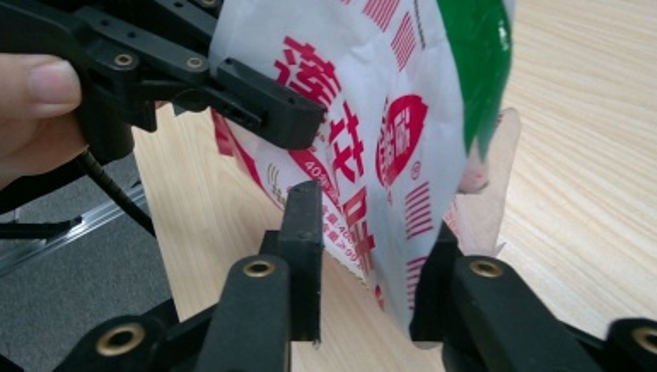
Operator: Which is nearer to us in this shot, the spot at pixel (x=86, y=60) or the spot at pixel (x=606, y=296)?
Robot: The spot at pixel (x=86, y=60).
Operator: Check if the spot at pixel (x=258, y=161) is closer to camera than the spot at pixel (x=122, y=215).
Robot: Yes.
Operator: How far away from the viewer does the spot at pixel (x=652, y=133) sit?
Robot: 25.9 centimeters.
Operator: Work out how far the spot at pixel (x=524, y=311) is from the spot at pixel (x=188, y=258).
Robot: 26.0 centimeters.
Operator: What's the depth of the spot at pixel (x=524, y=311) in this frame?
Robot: 6.1 centimeters.
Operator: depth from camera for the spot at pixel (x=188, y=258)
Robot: 27.8 centimeters.
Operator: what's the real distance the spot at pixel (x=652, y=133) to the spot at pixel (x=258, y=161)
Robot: 27.2 centimeters.
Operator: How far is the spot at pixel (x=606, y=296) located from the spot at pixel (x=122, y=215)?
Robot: 131.8 centimeters.
